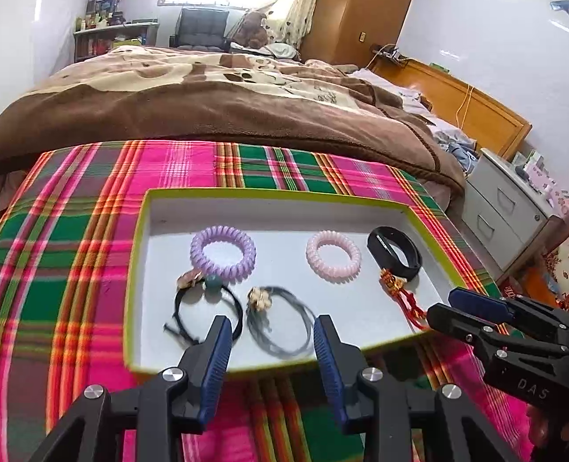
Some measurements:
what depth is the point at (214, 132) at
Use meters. Maybe 0.604 meters.
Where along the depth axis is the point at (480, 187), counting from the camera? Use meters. It's 0.880 meters away.
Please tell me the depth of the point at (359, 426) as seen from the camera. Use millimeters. That's 61 millimeters.
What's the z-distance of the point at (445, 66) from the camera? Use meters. I'd say 1.408 meters.
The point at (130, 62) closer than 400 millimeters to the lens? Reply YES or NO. NO
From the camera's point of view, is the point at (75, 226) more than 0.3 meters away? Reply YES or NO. NO
